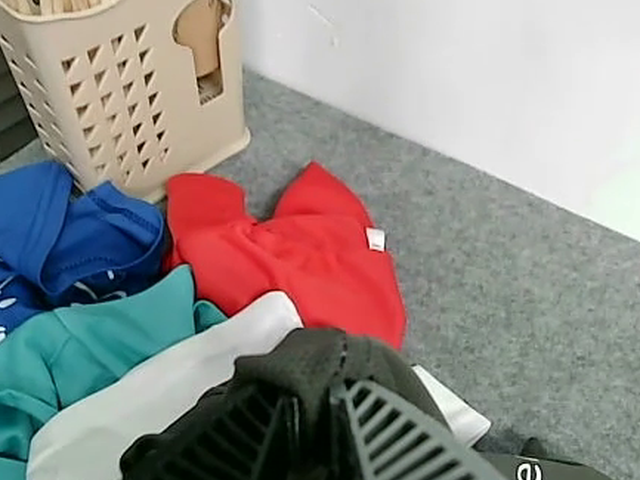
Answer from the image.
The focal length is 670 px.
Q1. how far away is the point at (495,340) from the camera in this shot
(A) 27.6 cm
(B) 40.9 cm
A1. B

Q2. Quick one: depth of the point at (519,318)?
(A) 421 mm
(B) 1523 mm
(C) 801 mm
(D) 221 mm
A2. A

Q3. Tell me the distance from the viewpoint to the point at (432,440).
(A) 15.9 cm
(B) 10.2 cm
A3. B

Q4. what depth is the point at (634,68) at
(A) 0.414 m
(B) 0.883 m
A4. A

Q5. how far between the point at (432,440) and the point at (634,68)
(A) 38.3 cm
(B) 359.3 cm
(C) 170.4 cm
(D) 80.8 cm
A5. A

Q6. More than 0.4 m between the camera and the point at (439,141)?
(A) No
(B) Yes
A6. B

